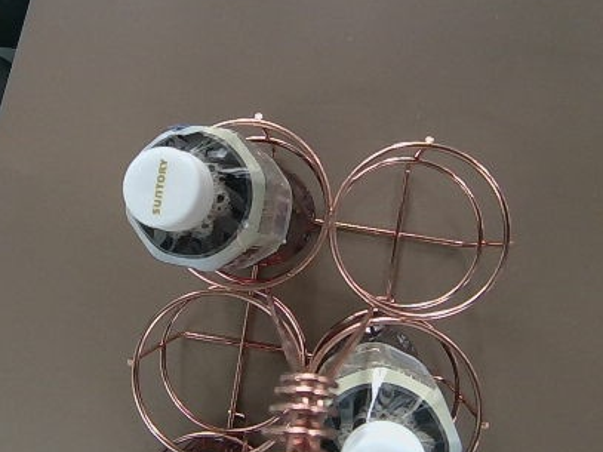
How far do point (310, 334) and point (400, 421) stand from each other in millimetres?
193

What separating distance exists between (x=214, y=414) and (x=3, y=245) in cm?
18.6

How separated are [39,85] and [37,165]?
0.056 meters

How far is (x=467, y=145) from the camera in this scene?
0.457 metres

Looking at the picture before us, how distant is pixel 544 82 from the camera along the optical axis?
17.98 inches

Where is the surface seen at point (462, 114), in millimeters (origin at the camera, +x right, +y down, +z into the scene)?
(105, -73, 458)

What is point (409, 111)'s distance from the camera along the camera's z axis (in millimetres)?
459

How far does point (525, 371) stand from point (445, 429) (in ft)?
0.643

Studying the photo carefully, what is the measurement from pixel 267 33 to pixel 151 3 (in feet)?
0.274

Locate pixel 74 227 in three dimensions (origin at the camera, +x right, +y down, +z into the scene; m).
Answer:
(-0.156, 0.001, 0.464)

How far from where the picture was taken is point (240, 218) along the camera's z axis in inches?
11.47

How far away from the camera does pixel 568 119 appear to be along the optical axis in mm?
455

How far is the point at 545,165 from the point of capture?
45.5 cm

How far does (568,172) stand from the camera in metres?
0.454

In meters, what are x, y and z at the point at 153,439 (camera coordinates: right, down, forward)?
(-0.099, 0.142, 0.456)

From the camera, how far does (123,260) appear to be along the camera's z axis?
46.1 centimetres

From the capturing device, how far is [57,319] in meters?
0.462

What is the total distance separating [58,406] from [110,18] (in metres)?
0.269
